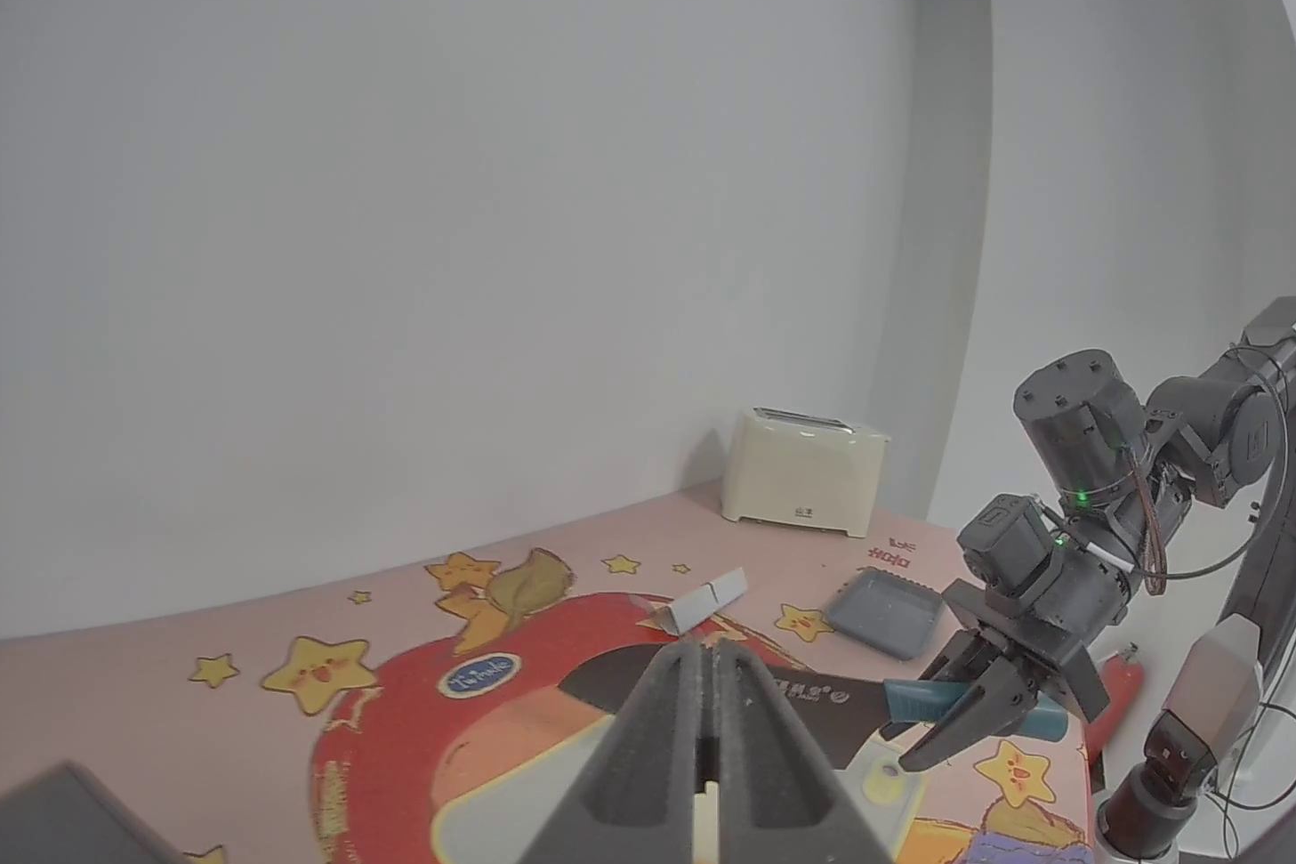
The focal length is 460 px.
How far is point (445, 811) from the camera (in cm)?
17.9
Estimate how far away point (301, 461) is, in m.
0.31
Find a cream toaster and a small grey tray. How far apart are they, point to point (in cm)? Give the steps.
Cream toaster: pixel (795, 468), depth ≈ 65.5 cm
Small grey tray: pixel (884, 610), depth ≈ 45.9 cm
Offset across the image ≈ 14.9 cm
Depth offset = 65.5 - 45.9 = 19.6 cm
Distance = √(offset across the image² + depth offset²) = √(14.9² + 19.6²) = 24.6 cm
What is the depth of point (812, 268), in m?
0.99
